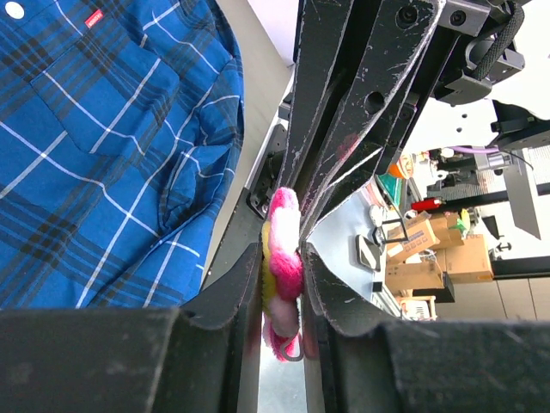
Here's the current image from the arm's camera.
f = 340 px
From the point at 56,100 to the brooch at 284,232 it is 0.299 m.
The camera's distance to the point at 88,40 comes out to 0.337 m.
The photo places the brooch at 284,232 at a depth of 0.119 m.
The point at 33,254 appears at a camera distance of 0.268 m.
The point at 250,46 has a depth from the camera of 0.616 m.
From where the picture was taken, the point at 56,100 is about 0.306 m away.
Comparing the point at 115,399 with the point at 138,141, the object at greater depth is the point at 138,141.
A straight line from the point at 33,254 to the point at 250,46 would be 0.504 m long.
